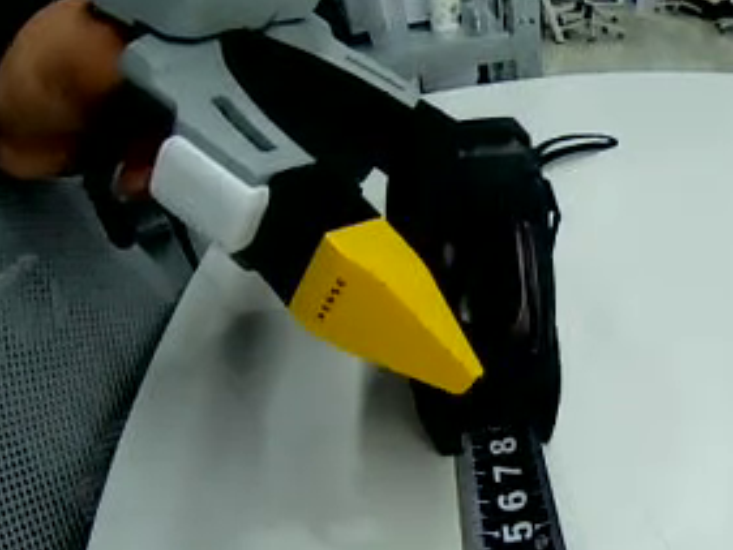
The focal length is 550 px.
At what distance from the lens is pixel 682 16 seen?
423.4cm

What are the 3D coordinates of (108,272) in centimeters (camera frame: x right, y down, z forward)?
(-14.0, -0.8, 27.6)

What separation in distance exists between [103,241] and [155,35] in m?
0.166

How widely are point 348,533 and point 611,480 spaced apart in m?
0.081

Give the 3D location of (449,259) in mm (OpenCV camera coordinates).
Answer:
(21, -4, 142)

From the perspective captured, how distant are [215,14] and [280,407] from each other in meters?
0.139

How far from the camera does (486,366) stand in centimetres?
14.6

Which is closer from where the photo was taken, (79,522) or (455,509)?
(455,509)

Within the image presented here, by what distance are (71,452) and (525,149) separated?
219 mm

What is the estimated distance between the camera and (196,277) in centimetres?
31.7

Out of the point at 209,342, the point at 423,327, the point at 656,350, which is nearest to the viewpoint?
the point at 423,327

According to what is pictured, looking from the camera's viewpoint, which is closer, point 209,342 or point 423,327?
point 423,327

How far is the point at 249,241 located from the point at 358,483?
8.5 cm

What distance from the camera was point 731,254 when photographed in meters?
0.212

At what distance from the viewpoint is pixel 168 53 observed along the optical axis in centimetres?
13.9

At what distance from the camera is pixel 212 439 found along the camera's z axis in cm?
20.3

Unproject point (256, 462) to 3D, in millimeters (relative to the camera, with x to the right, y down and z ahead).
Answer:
(-41, 63, 186)

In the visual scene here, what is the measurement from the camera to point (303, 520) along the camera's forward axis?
0.161 metres

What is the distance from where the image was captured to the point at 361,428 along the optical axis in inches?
7.28

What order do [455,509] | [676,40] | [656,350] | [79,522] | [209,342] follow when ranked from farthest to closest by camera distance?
[676,40] > [209,342] > [79,522] > [656,350] > [455,509]

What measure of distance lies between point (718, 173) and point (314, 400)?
261mm

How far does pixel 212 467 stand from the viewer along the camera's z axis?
190 mm

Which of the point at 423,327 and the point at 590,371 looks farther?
the point at 590,371
